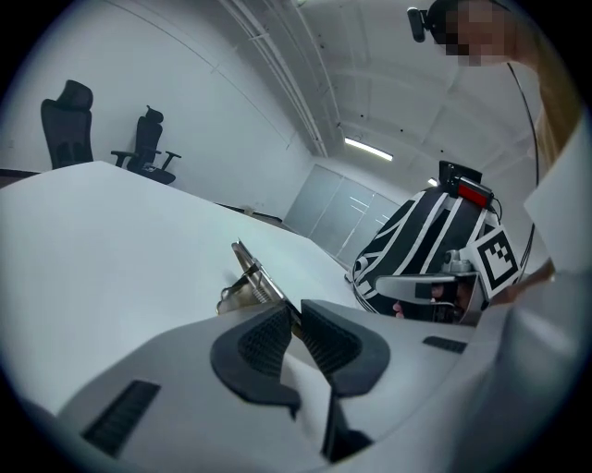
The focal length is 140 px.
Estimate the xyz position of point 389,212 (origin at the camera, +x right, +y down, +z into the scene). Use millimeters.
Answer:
(2816, -599, 3603)

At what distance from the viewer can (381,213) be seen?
3697mm

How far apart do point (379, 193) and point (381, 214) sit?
659mm

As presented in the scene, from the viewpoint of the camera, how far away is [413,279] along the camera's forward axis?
0.131 m

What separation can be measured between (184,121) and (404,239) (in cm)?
263.6

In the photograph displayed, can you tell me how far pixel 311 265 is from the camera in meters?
0.407

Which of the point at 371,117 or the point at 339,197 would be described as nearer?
the point at 371,117

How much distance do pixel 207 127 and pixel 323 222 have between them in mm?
3806

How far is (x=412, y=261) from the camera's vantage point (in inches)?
9.51

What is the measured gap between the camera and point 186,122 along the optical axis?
4.480ft

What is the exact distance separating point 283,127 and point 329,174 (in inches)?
84.64

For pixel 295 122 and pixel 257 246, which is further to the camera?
pixel 295 122

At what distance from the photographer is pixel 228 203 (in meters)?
2.922

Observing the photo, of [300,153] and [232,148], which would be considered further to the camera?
[300,153]

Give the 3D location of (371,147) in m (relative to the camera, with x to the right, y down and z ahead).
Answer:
(1.817, -2.024, 2.721)

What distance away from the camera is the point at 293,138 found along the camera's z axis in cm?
331.9

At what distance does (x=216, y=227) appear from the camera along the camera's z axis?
30.3cm

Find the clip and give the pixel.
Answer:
(252,275)
